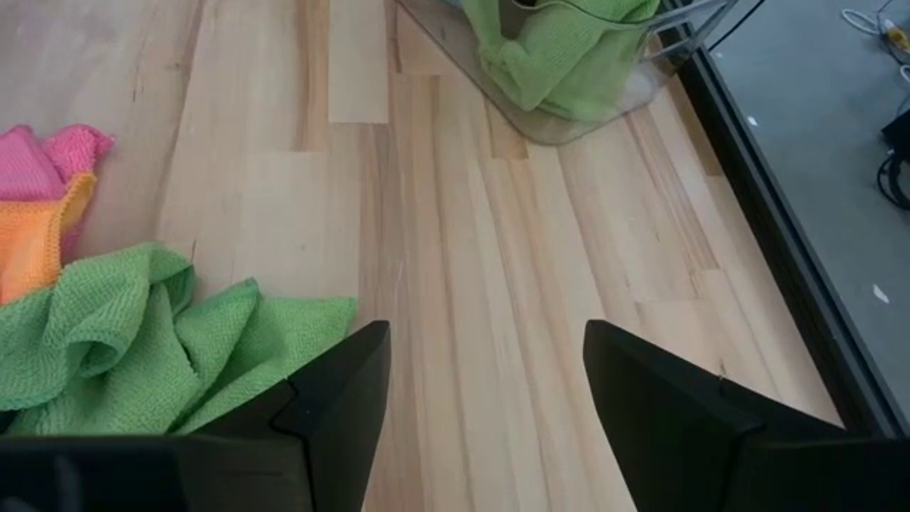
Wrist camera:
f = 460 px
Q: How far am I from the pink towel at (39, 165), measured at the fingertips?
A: 285 mm.
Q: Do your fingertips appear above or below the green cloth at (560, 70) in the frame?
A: Below.
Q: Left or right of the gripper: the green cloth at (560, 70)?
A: Right.
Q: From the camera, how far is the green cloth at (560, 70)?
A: 313 mm.
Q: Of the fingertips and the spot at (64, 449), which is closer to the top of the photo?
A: The fingertips.
